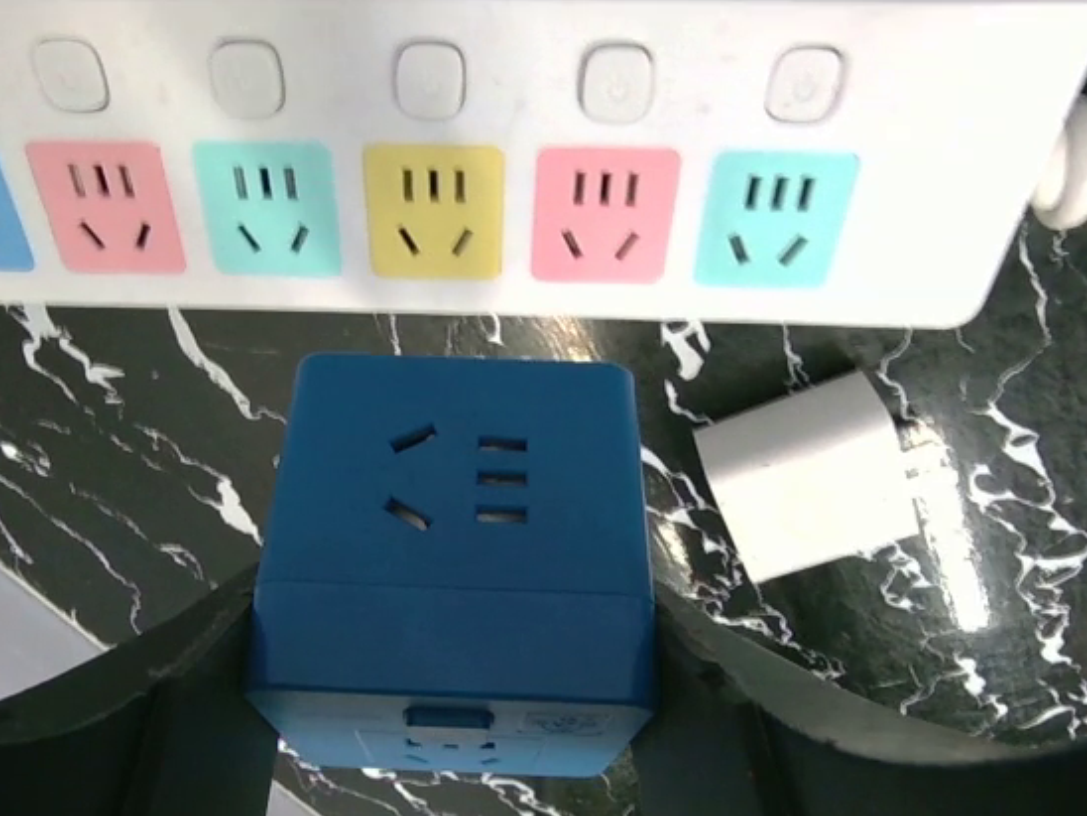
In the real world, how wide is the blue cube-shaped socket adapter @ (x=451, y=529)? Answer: ~5.6 centimeters
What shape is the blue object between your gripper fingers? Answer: Roughly a cube
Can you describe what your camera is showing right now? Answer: A blue socket cube sits between dark gripper fingers above a black marbled surface with white veins, next to a small white block and a long white power strip with colourful outlets.
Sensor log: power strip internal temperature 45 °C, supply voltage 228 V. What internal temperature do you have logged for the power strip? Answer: 45 °C
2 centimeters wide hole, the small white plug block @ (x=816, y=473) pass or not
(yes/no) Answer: No
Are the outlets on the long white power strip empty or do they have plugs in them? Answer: The visible ones are empty
